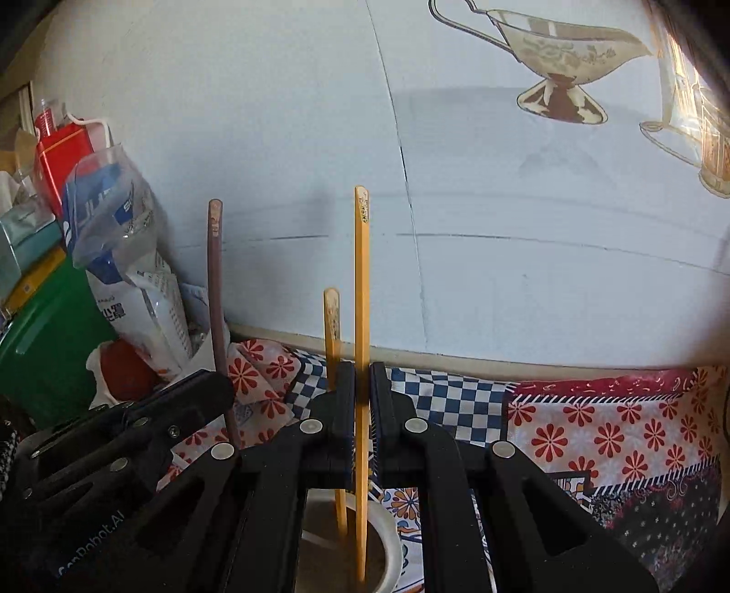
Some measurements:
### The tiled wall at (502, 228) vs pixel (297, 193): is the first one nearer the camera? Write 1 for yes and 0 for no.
1

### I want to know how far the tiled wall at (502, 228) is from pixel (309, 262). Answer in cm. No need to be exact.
16 centimeters

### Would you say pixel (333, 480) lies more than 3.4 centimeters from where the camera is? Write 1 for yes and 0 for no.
1

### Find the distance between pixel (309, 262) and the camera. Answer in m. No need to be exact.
0.24 meters

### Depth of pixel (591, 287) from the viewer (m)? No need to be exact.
0.15 meters

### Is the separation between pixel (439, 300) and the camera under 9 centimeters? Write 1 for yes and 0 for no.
0

